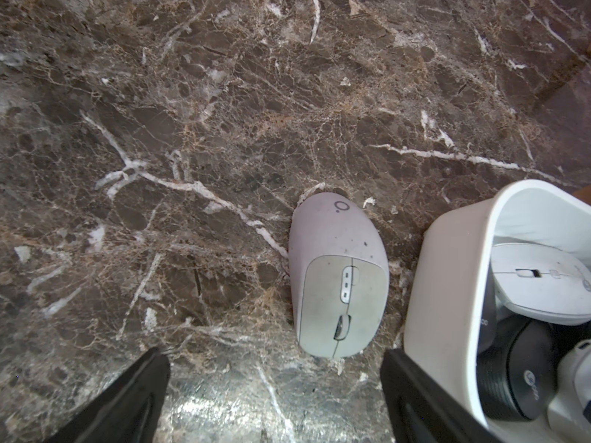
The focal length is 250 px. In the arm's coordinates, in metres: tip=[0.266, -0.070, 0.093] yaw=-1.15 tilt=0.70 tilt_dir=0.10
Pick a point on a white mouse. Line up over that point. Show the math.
White mouse: at (547, 285)
Spot straight below the gripper: (244, 321)
Gap right in the image ≈ 0.233 m
Gap up in the image ≈ 0.021 m
Image right, in the arm's axes = (cos(yaw), sin(yaw)) = (cos(-1.15), sin(-1.15)) = (0.408, -0.913)
Image up, in the arm's axes = (-sin(yaw), cos(yaw)) = (0.913, 0.408)
Move = gap right × image right + gap up × image up = 0.233 × (0.408, -0.913) + 0.021 × (0.913, 0.408) = (0.114, -0.204) m
Goal = tip + move = (0.266, -0.070) + (0.114, -0.204) = (0.380, -0.274) m
Distance to move = √(0.114² + (-0.204)²) = 0.234 m
Lined up to begin with (within 0.02 m)? 0.234 ≥ 0.02, so no
